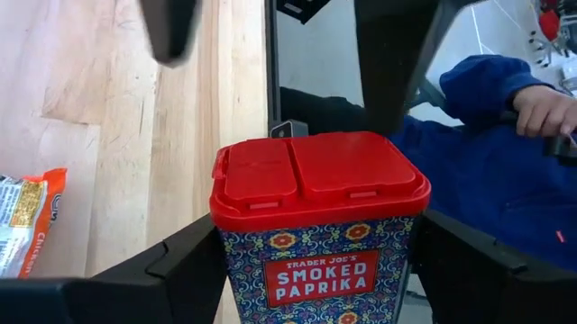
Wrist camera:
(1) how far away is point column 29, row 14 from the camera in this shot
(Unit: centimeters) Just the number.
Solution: 26.3
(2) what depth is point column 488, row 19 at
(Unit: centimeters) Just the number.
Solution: 348.2
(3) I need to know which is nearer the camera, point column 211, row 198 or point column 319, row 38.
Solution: point column 211, row 198
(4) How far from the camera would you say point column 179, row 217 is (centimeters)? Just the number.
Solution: 30.1
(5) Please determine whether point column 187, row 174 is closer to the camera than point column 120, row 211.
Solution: no
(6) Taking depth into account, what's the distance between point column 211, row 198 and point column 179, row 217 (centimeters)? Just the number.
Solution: 23.9
